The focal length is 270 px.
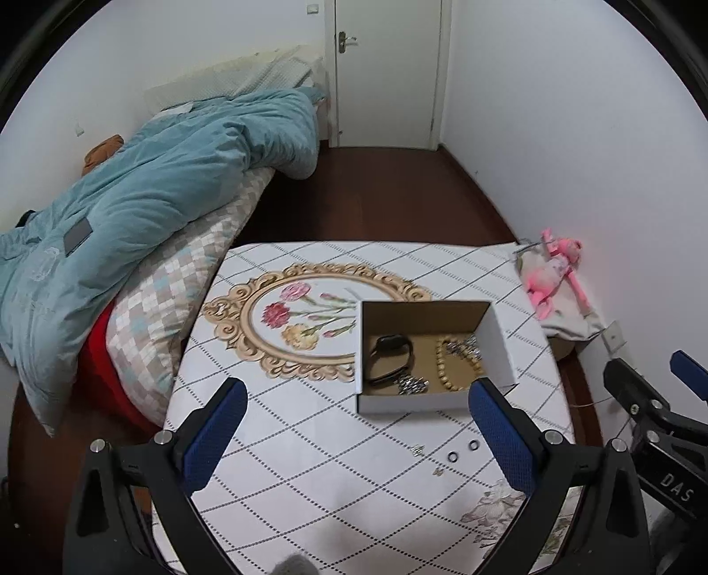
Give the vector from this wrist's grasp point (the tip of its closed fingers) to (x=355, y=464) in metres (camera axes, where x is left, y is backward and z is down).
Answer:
(0.001, -0.131, 0.145)

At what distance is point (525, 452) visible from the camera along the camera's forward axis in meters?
0.061

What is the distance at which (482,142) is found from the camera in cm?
126.7

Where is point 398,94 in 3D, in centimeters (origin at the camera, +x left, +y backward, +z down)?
(-32.9, -162.9, -158.5)

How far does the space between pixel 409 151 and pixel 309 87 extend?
0.981m

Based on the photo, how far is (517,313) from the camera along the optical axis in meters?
0.391

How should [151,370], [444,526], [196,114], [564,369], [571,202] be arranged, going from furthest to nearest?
[196,114], [564,369], [571,202], [151,370], [444,526]

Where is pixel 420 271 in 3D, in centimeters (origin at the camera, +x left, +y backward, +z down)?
(-10.9, -44.8, -4.9)

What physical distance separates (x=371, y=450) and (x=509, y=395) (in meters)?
0.195

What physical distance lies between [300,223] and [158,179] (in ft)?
3.016

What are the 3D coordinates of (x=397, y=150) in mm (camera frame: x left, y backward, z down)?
(-343, -1986, -1246)

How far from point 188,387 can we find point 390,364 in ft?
0.913

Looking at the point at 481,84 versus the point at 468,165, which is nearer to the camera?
the point at 481,84

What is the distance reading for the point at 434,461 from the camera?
26.0 centimetres

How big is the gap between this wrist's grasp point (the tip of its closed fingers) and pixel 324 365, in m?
0.219

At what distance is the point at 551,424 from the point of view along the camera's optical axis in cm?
27.0

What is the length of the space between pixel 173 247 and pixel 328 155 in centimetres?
175.0

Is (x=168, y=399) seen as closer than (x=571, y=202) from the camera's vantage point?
Yes

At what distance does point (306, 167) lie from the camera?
104.7 centimetres

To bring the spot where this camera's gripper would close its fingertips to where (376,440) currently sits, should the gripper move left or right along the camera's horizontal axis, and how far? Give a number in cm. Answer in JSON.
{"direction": "right", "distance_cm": 2.3}

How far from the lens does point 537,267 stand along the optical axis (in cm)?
76.8

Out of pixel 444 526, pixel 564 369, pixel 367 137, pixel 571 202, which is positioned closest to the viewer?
pixel 444 526

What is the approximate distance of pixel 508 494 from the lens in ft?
0.729

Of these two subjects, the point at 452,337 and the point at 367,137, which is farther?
the point at 367,137

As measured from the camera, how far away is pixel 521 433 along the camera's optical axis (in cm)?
6.7

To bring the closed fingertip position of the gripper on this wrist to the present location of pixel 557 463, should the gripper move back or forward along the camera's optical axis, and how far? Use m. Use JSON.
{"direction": "back", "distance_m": 0.080}

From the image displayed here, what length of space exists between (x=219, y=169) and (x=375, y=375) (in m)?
0.518
